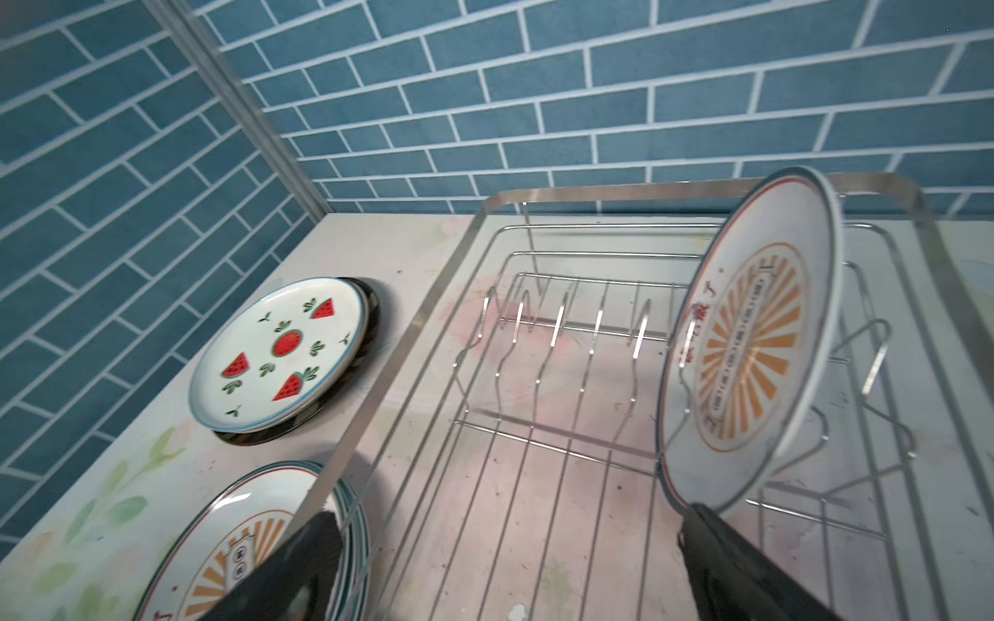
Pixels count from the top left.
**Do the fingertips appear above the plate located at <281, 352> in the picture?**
No.

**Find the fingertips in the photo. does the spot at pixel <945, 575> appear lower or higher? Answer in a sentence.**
The spot at pixel <945, 575> is lower in the photo.

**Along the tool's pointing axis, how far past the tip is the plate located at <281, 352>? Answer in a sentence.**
The axial distance from the jaws to the plate located at <281, 352> is 30.5 centimeters.

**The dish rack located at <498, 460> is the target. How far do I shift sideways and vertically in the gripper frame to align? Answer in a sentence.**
The alignment correction needed for the dish rack located at <498, 460> in the end effector's frame is 0.3 centimeters to the left and 14.6 centimeters down.

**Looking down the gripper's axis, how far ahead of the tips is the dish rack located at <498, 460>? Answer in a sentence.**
Counting only the direction the gripper points, the dish rack is ahead of the jaw tips by 16.0 centimeters.

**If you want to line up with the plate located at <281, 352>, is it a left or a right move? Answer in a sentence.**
For alignment with the plate located at <281, 352>, the direction of travel is left.

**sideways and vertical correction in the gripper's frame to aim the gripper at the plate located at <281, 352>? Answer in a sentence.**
The in-plane displacement from the gripper axis to the plate located at <281, 352> amounts to 26.7 centimeters to the left and 13.0 centimeters down.

